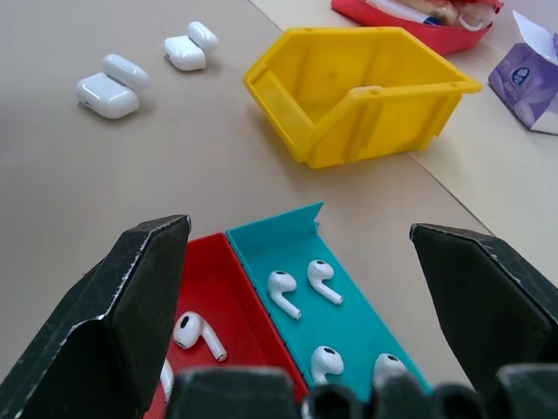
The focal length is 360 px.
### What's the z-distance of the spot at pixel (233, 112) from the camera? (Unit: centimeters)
34.8 cm

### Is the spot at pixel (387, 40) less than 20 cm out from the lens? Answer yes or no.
no

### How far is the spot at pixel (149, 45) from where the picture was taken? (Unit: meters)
0.412 m

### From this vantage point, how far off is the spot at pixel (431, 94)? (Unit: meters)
0.288 m

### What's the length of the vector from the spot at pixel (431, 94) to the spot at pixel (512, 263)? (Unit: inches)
10.1 in

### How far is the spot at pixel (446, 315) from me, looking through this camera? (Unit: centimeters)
8.5 cm

